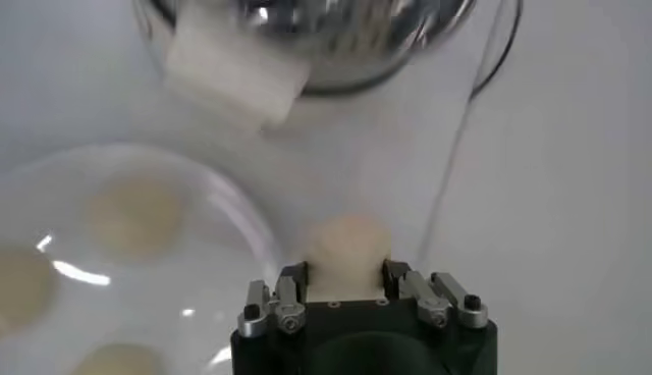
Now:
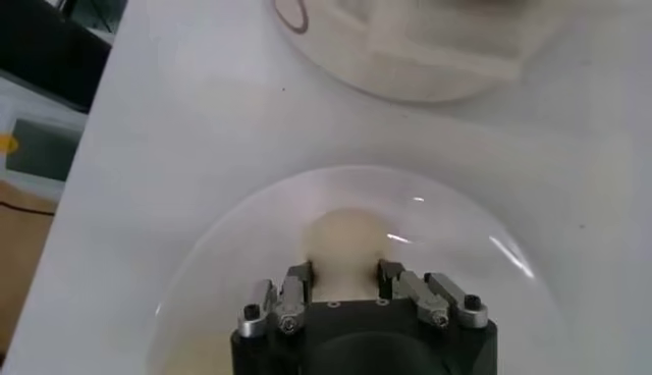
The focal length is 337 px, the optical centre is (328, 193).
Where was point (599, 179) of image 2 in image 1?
[351, 203]
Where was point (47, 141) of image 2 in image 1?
out of view
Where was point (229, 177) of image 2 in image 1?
[54, 125]
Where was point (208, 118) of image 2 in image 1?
[45, 68]
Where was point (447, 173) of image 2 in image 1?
[245, 171]
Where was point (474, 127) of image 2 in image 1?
[276, 143]
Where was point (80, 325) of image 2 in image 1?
out of view
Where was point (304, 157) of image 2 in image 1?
[130, 127]
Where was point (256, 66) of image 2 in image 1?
[106, 39]
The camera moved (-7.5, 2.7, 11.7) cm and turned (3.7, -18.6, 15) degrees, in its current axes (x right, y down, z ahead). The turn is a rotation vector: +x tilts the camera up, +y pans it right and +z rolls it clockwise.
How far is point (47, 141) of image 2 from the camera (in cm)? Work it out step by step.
In image 1: out of view, so can't triangulate
Depth by eye ≈ 75.1 cm
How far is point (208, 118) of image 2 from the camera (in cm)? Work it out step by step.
In image 1: (45, 68)
Lens distortion: small
Without the rotation = (45, 68) rotated by (-3.7, 18.6, -15) degrees = (183, 162)
Parallax in y = 162 - 118 = 44 px
Pixels from centre = 162 - 193 = -31 px
Depth = (focal length × move down - pixels from centre × move ahead) / parallax = (337 × 2.7 - (-31) × 11.7) / 44 = (909.9 - (-362.7)) / 44 = 1272.6 / 44 = 28.9 cm
